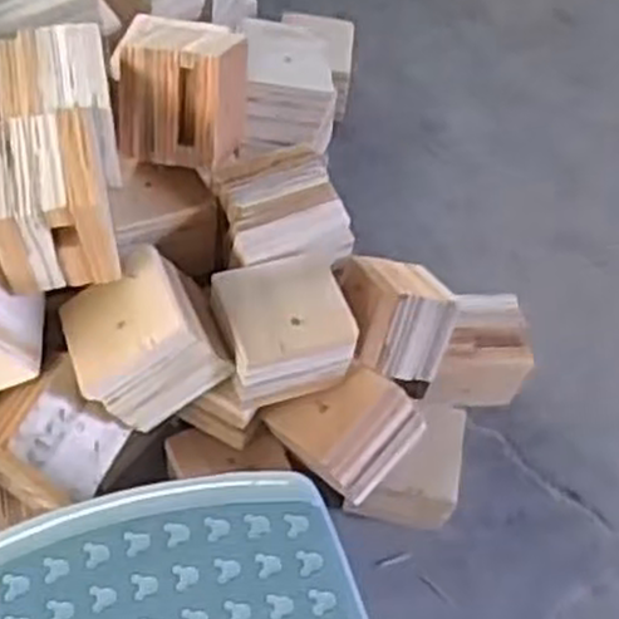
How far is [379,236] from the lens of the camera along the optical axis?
1061mm

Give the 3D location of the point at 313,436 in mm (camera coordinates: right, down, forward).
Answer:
(3, 103, 780)

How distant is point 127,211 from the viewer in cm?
78.4

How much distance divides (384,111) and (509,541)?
0.558 meters

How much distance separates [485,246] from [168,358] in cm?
49.6

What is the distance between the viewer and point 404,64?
1.257 m

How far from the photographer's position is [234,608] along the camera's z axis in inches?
21.39

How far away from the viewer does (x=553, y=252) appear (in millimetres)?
1087

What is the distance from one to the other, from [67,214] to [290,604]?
0.303 metres

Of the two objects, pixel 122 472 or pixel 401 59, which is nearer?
pixel 122 472

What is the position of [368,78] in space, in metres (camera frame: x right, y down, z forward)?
(0.074, -0.291, 1.225)

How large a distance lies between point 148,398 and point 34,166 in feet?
0.626

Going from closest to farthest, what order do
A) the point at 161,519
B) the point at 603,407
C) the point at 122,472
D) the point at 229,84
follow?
the point at 161,519, the point at 229,84, the point at 122,472, the point at 603,407

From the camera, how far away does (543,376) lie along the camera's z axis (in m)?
1.013

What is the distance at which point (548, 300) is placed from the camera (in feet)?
3.449

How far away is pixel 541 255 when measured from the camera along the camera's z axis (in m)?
1.084

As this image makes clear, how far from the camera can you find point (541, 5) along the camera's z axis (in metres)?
1.349

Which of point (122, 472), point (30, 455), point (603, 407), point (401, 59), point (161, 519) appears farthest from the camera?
point (401, 59)

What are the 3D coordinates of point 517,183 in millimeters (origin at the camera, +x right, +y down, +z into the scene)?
(245, -148, 1145)

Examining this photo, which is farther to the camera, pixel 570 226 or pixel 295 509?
pixel 570 226

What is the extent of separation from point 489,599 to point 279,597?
0.371 meters

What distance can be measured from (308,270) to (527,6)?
763 mm

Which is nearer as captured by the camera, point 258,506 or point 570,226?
point 258,506
